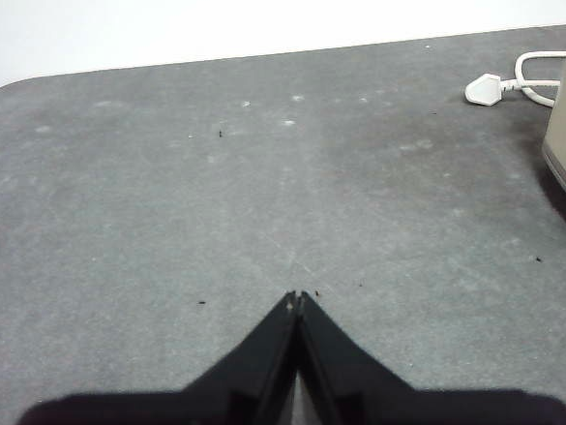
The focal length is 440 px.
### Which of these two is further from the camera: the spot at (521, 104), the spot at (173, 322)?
The spot at (521, 104)

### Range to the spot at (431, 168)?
38 centimetres

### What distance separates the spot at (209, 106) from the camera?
53 centimetres

